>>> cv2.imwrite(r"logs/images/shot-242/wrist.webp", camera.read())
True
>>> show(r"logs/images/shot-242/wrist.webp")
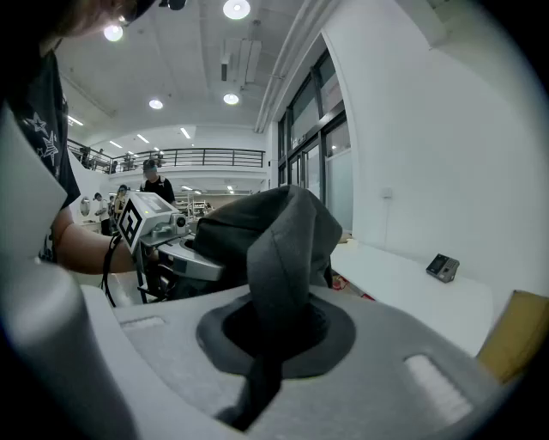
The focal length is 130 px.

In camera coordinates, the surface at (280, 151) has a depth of 465 centimeters.
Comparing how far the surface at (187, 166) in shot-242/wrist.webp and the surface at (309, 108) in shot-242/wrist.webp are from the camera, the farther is the surface at (187, 166) in shot-242/wrist.webp.
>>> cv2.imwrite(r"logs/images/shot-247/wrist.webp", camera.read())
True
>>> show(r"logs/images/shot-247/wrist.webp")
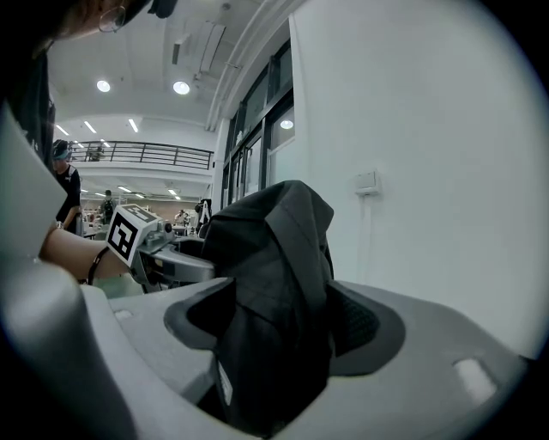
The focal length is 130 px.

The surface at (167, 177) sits 374 centimeters from the camera.
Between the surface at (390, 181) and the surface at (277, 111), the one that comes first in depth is the surface at (390, 181).
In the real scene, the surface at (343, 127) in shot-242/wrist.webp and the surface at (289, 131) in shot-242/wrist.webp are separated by 258 centimeters, point to point.
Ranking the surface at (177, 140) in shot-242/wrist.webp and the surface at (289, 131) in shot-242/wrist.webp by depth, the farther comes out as the surface at (177, 140) in shot-242/wrist.webp.
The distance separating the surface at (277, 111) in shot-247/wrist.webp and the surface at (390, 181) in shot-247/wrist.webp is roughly 182 centimeters.
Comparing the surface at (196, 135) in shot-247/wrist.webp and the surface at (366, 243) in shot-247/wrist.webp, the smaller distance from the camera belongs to the surface at (366, 243) in shot-247/wrist.webp.
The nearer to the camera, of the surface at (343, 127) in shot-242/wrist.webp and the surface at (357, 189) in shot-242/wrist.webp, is the surface at (357, 189) in shot-242/wrist.webp.
